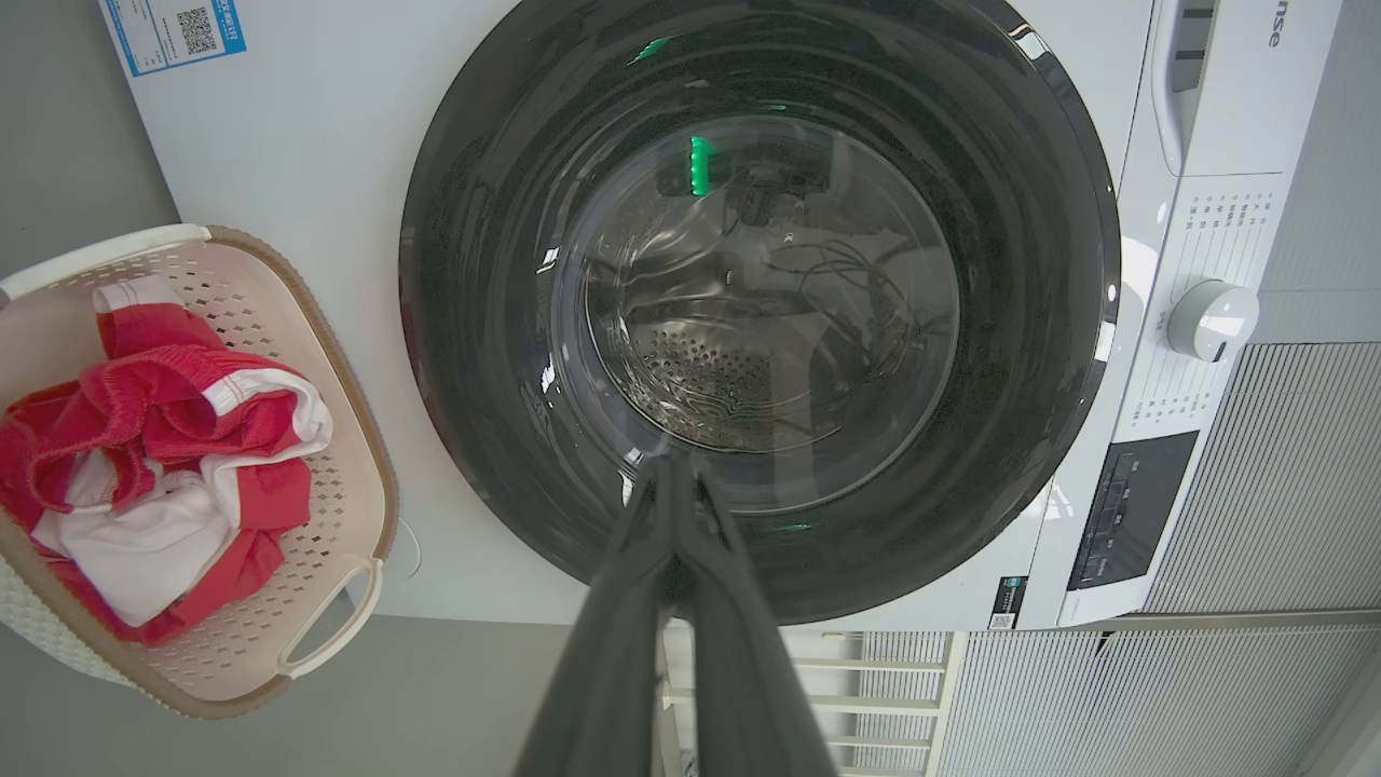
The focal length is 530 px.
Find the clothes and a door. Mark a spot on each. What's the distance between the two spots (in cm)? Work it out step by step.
Clothes: pixel (152, 453), depth ~ 29.5 cm
Door: pixel (1014, 432), depth ~ 33.0 cm
Offset in the image plane ~ 52.3 cm
Depth offset = 33.0 - 29.5 = 3.5 cm
Straight-line distance = sqrt(offset in the image plane**2 + depth offset**2) = sqrt(52.3**2 + 3.5**2) = 52.4 cm
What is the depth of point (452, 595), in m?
0.504
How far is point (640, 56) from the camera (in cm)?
27.6
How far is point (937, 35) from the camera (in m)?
0.259
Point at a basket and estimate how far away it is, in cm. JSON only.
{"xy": [356, 507], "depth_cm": 43.7}
